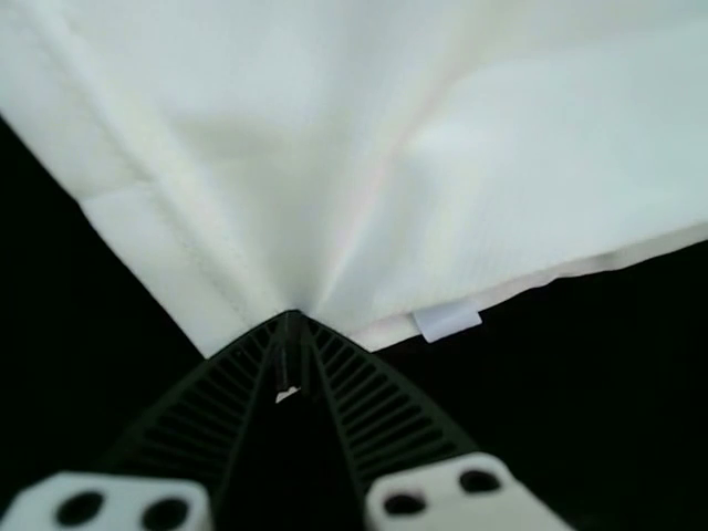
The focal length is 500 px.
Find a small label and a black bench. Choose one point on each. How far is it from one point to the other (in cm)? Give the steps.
Small label: pixel (448, 321), depth: about 15.9 cm
Black bench: pixel (620, 366), depth: about 16.6 cm
Gap in the image plane: about 6.0 cm
Depth gap = 16.6 - 15.9 = 0.7 cm
Straight-line distance = sqrt(gap in the image plane^2 + depth gap^2) = sqrt(6.0^2 + 0.7^2) = 6.0 cm
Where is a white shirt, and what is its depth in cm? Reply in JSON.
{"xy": [365, 155], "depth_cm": 14.2}
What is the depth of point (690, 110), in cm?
15.7
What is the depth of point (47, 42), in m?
0.121
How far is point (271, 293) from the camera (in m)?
0.149
